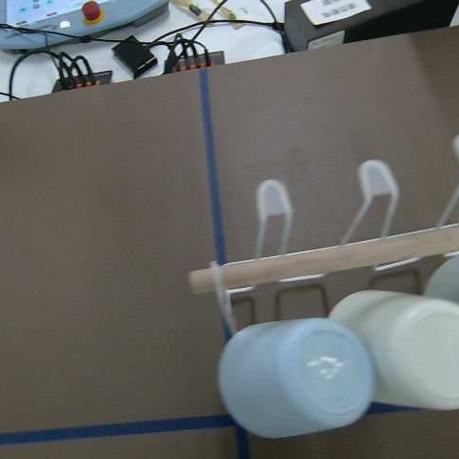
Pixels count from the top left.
1. Could you tell me whether the cup near x=295, y=377 would fit into a gap 0.04 meters wide?
A. Yes
B. No
B
